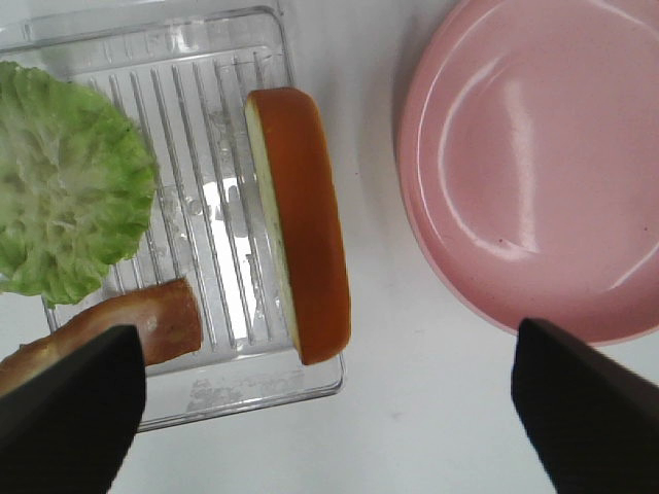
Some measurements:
Find the depth of the bread near (303, 262). (in cm)
Answer:
Maybe 15.5 centimetres.
Estimate the distance between the camera and the bacon near (170, 318). (in cm)
Answer:
It's about 28.6 centimetres away.
Tell me the distance from the viewpoint to the lettuce near (66, 195). (in cm)
Answer:
It's about 25.6 centimetres away.
Determine whether the spot at pixel (317, 322) is located at a distance greater than 32 centimetres from the camera.
Answer:
no
Is the spot at pixel (578, 184) less than 20 centimetres from the camera?
Answer:
no
is the spot at pixel (563, 45) further away than 19 centimetres from cam
Answer:
yes
